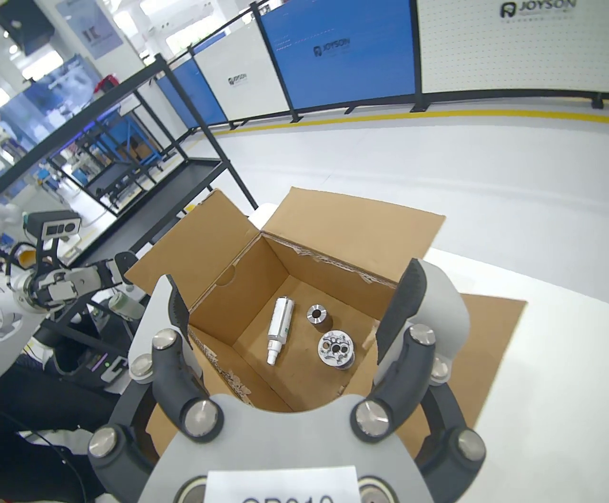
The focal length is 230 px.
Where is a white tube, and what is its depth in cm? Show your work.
Location: (284, 306)
Edges: (270, 364), (286, 297)
Size in pixels = sqrt((286 - 270)^2 + (364 - 297)^2) = 69 px
Real size ≈ 12.7 cm
Distance = focal length * real size / size in pixels = 230 * 12.7 / 69 = 42.3 cm
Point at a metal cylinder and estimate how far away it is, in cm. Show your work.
Location: (335, 348)
Edges: (336, 330), (336, 367)
Size in pixels = 367 - 330 = 37 px
Real size ≈ 5.5 cm
Distance = focal length * real size / size in pixels = 230 * 5.5 / 37 = 34.2 cm
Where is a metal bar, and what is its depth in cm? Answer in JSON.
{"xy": [297, 117], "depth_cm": 281.9}
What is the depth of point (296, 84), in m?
2.573
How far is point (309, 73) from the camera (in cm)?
239.0
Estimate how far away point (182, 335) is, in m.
0.081
